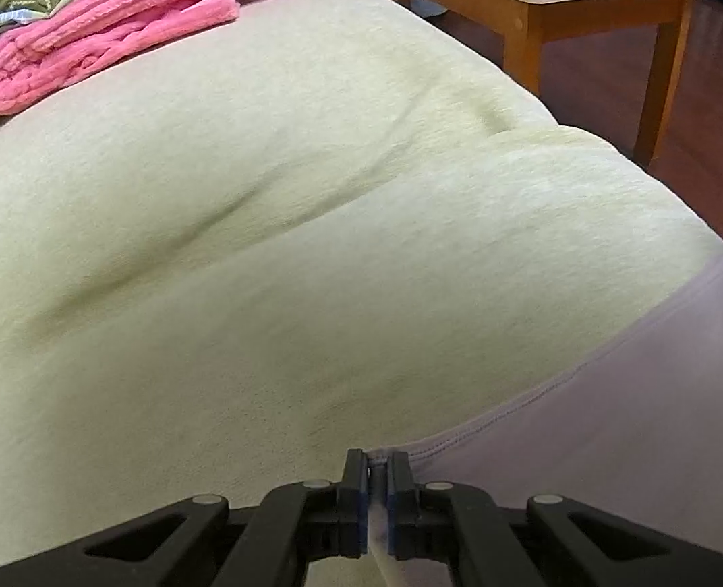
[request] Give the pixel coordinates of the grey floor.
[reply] not in frame
[request] Can you see the light green sofa? Return a boolean.
[reply] true
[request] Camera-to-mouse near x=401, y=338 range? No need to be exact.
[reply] not found
[request] I'm trying to tell which is farther from the camera, the spot at x=40, y=264 or the spot at x=537, y=284.
[reply] the spot at x=40, y=264
[request] the depth at the pale mauve garment near x=692, y=422? No need to be exact.
[reply] 17 cm
